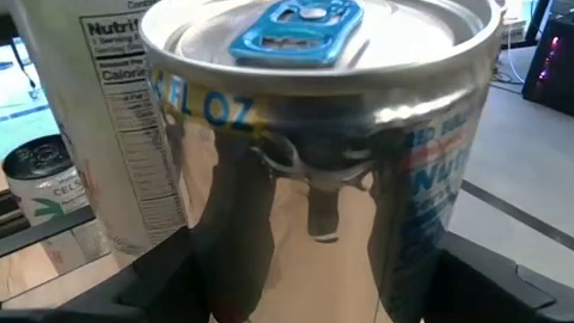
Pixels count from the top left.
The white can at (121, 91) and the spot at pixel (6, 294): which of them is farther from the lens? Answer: The spot at pixel (6, 294).
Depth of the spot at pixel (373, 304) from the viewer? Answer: 0.072m.
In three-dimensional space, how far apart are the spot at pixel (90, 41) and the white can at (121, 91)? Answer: 0.015m.
